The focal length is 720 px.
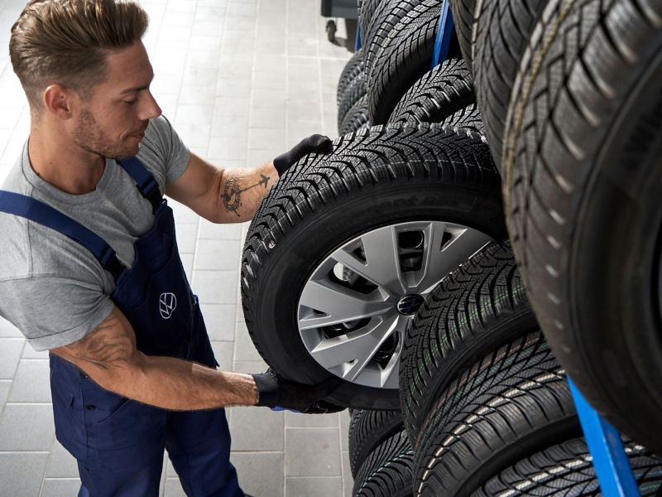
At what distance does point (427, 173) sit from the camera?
1.64 metres

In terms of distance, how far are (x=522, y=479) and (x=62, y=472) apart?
87.6 inches

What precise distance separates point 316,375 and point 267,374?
141mm

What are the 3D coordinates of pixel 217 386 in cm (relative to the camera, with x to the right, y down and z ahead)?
(-32, 38, 201)

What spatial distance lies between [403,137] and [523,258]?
908mm

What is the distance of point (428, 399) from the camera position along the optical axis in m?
1.61

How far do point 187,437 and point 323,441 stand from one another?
0.83 metres

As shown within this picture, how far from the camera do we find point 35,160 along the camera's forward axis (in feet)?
5.74

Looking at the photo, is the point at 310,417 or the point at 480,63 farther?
the point at 310,417

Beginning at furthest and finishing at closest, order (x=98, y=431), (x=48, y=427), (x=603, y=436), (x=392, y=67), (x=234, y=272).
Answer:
(x=234, y=272) → (x=48, y=427) → (x=392, y=67) → (x=98, y=431) → (x=603, y=436)

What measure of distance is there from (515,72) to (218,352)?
2730mm

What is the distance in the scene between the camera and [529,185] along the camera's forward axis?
2.68 ft

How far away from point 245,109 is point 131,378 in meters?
3.64

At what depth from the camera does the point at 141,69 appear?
1.75m

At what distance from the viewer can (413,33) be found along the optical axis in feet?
8.19

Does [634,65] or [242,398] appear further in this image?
[242,398]

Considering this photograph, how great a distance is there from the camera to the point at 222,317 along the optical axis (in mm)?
3666

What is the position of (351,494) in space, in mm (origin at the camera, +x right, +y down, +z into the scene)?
(82, 988, 2914)

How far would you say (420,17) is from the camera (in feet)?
8.39

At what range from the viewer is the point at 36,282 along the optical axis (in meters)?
1.70

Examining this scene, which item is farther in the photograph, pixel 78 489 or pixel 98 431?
pixel 78 489

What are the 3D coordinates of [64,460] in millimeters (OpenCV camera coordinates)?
(-1093, 870, 2965)

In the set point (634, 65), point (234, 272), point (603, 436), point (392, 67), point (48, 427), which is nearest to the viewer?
point (634, 65)
